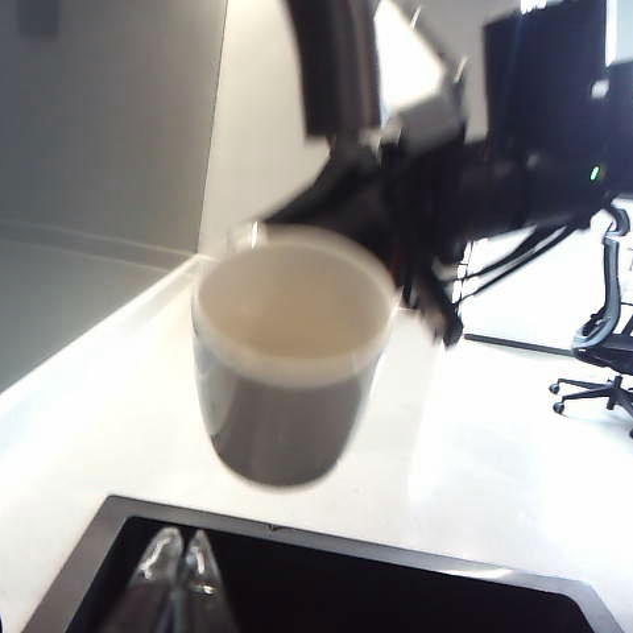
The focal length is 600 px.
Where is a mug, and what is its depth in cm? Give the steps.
Location: (293, 310)
Edges: (192, 321), (369, 383)
Size in the image = sqrt((369 - 192)^2 + (383 - 321)^2) = 188 px
True size ≈ 8.1 cm
Distance = focal length * true size / size in the image = 600 * 8.1 / 188 = 25.9 cm
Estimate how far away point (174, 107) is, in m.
1.018
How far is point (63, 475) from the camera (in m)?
0.538
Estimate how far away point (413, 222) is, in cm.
32.3
